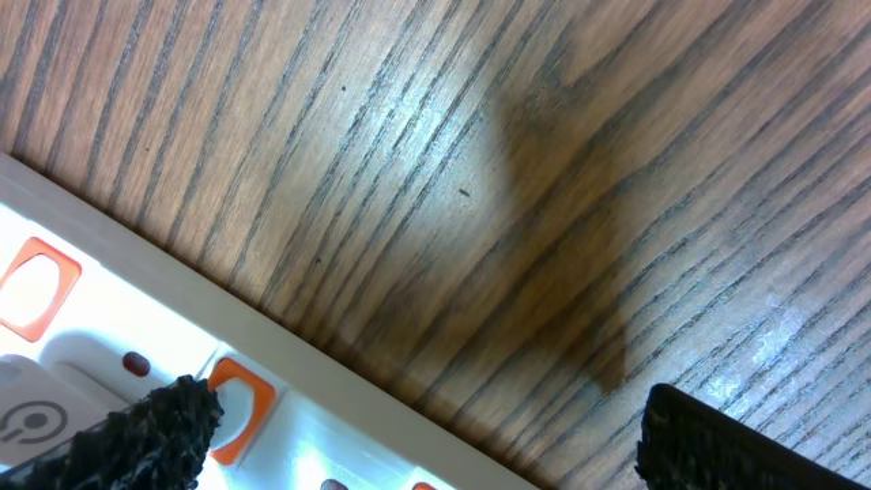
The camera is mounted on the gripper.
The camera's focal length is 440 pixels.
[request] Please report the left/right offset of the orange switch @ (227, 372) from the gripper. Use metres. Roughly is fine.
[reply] left: 0.05
